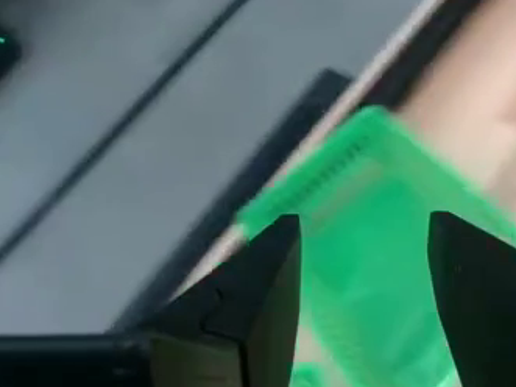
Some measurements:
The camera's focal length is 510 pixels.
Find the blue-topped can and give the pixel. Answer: I can't tell, because I don't see any blue-topped can.
Euclidean distance, fingertips → the green basket at (374, 197)? Answer: about 24.5 cm
